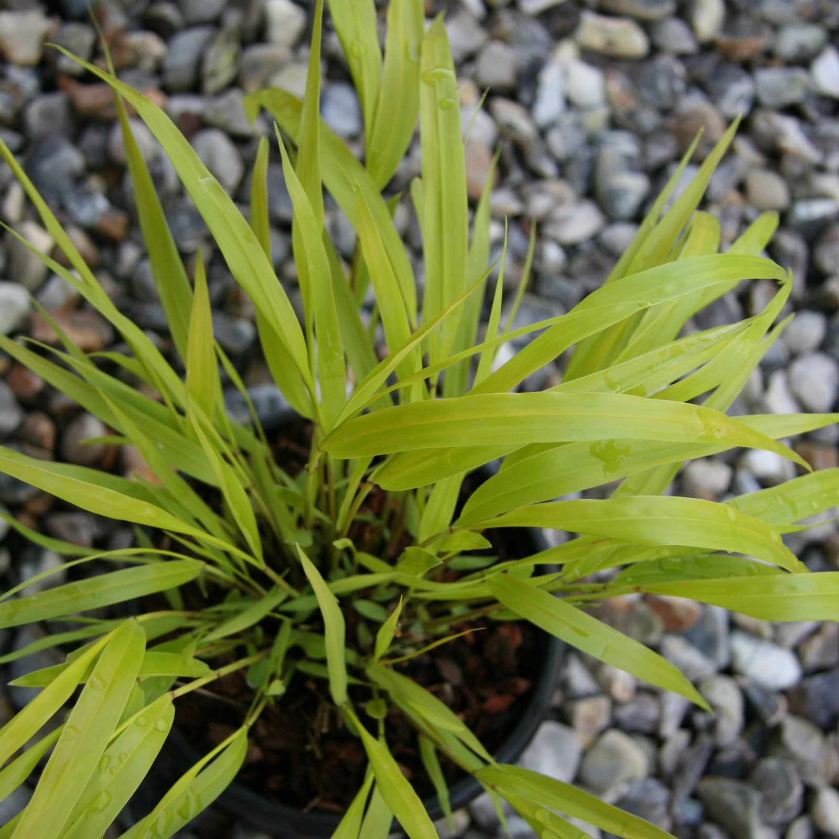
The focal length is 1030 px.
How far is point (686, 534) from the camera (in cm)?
29.2
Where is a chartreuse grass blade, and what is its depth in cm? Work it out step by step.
Pixel: (538, 425)
Edge pixels: (323, 441), (793, 451)
Size in pixels = √((793 − 323)² + (451 − 441)²) = 470 px
Actual size ≈ 13.1 cm
Distance = focal length × actual size ÷ size in pixels = 1030 × 13.1 ÷ 470 = 28.7 cm
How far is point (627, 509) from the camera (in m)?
0.298
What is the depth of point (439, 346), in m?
0.343
